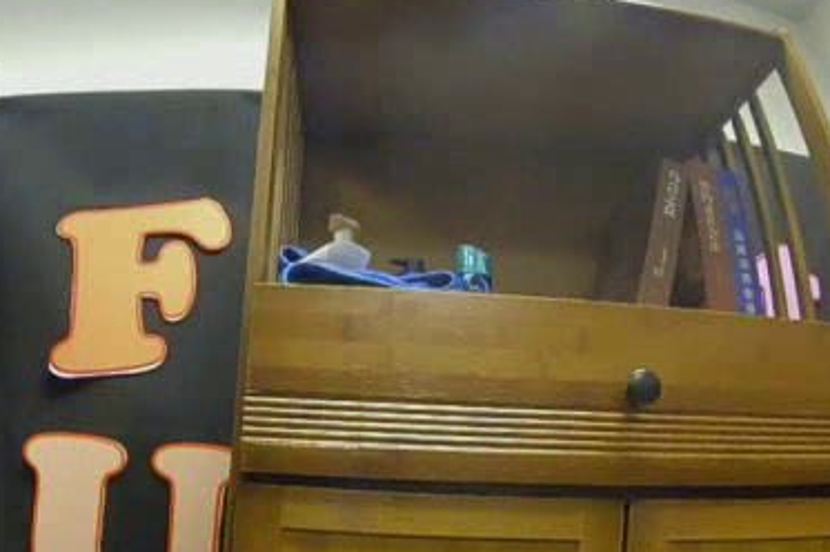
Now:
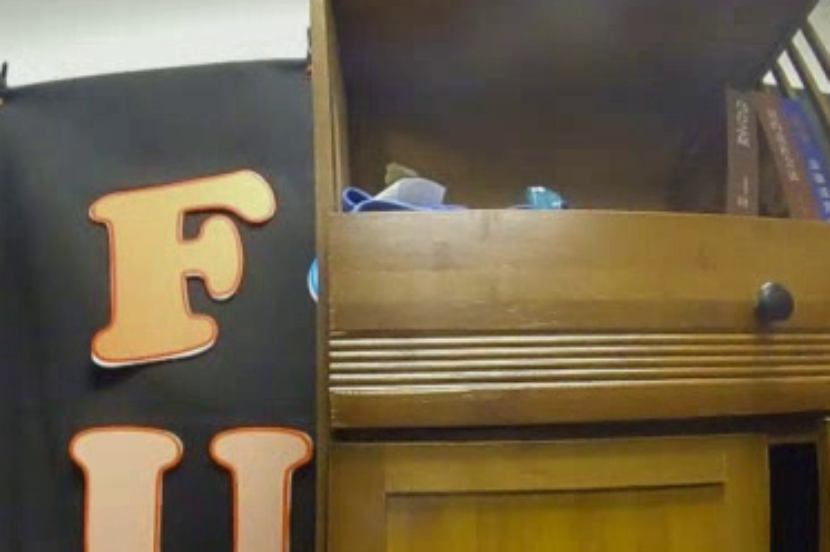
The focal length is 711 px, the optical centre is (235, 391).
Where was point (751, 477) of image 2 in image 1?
[604, 537]
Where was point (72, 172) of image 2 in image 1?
[44, 185]
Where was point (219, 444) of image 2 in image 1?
[160, 455]
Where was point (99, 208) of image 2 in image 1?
[66, 224]
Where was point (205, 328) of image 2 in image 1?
[156, 347]
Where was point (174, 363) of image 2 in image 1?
[125, 378]
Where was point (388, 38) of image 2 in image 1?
[341, 96]
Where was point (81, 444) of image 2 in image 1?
[34, 446]
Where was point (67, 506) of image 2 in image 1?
[18, 503]
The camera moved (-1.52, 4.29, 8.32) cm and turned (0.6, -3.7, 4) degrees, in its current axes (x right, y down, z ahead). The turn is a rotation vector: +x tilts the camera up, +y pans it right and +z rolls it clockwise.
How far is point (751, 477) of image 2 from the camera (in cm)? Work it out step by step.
Same point in image 1: (604, 537)
Lens distortion: too large to triangulate
Depth by eye ~ 35.6 cm
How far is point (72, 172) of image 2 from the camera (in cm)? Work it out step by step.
Same point in image 1: (44, 185)
Lens distortion: too large to triangulate
Depth by eye ~ 109.8 cm
